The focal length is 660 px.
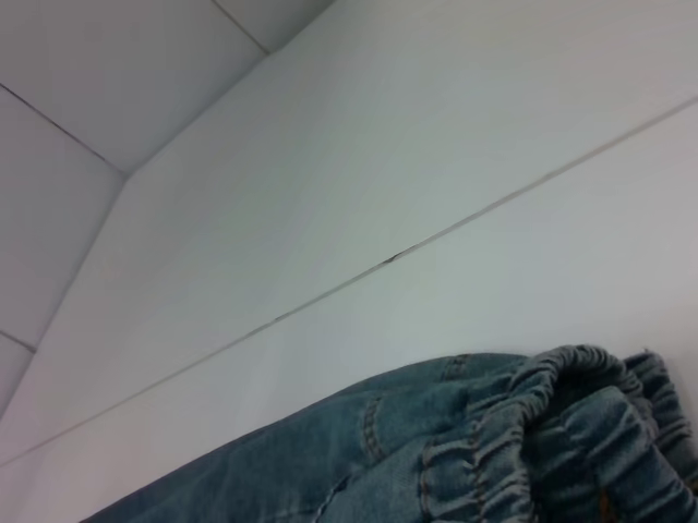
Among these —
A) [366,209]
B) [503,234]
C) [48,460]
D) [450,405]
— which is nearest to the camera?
[450,405]

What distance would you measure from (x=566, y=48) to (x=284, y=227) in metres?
0.280

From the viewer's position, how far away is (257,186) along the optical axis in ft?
2.333

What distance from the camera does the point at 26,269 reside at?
1.004 metres

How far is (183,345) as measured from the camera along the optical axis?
1.970 feet

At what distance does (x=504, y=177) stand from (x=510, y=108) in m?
0.068

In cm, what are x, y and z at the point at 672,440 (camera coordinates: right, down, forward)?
(10.8, 6.1, 22.8)

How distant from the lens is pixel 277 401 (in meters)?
0.438

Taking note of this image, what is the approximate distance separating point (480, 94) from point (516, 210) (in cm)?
14.3

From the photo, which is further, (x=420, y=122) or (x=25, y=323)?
(x=25, y=323)

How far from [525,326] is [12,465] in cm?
66.4

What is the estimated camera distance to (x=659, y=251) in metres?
0.292

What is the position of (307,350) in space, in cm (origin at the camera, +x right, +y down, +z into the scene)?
(-3.3, 5.9, 44.9)

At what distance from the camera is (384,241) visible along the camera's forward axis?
45.9cm

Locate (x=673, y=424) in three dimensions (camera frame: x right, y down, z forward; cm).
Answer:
(11.0, 5.6, 23.2)

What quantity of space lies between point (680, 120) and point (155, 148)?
97.2 centimetres

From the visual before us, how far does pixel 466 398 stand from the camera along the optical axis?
0.816 feet

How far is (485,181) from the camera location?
41.6 centimetres

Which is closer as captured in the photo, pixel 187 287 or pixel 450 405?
pixel 450 405

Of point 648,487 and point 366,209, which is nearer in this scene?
point 648,487

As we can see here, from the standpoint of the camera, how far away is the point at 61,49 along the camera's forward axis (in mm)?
1023

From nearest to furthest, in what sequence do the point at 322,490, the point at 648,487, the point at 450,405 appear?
the point at 648,487
the point at 450,405
the point at 322,490

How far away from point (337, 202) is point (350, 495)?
32.1 cm
